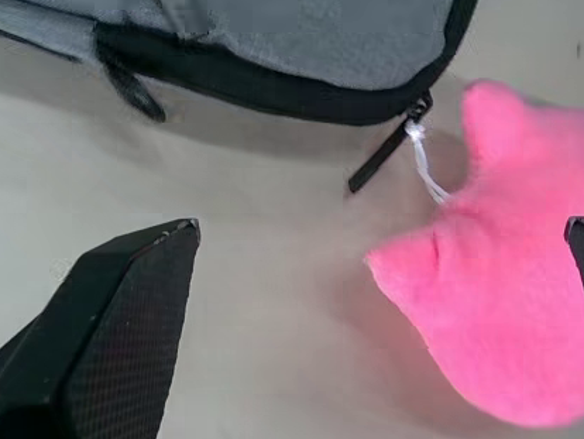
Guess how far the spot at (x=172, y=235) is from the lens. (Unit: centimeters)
Approx. 9.3 centimeters.
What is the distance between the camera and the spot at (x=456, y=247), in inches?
Approx. 6.5 inches.
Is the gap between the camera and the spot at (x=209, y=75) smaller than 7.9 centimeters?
No.
